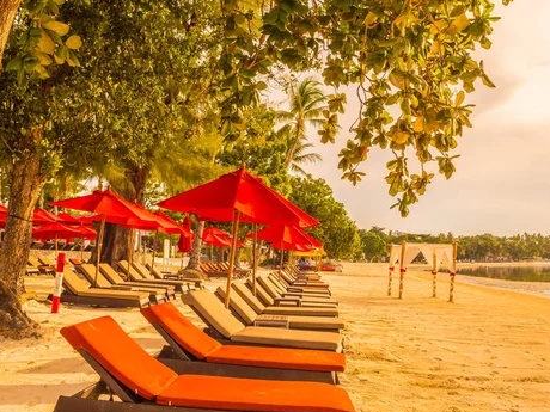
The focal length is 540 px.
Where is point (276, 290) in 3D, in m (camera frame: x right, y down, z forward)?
(0.04, 1.95, 12.25)

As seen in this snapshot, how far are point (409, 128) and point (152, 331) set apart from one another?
21.3 feet

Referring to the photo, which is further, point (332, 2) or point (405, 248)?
point (405, 248)

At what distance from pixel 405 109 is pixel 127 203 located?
10.4 meters

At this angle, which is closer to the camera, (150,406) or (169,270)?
(150,406)

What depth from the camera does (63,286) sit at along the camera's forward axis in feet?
36.1

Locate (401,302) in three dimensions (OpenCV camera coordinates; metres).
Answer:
(4.36, 3.35, 18.39)

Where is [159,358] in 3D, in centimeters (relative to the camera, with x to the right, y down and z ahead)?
(-104, 138, 479)

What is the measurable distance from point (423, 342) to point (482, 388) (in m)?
3.38

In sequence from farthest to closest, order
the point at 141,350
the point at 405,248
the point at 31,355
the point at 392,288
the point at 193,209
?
the point at 392,288 > the point at 405,248 > the point at 193,209 > the point at 31,355 > the point at 141,350

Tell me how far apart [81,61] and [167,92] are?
5.55m

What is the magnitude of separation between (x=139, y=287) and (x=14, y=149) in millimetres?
4784

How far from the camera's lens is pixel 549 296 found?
3267 cm

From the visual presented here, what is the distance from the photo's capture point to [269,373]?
4.59m

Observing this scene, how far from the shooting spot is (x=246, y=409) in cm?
338

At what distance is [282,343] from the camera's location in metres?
5.50

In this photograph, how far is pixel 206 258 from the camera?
58.1m

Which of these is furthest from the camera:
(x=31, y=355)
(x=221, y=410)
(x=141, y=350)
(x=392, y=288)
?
(x=392, y=288)

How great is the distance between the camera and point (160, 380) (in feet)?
12.8

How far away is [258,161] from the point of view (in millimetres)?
28105

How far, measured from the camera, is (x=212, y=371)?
4.67m

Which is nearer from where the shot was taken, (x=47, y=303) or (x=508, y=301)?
(x=47, y=303)

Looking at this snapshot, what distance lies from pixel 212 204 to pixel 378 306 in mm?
11044
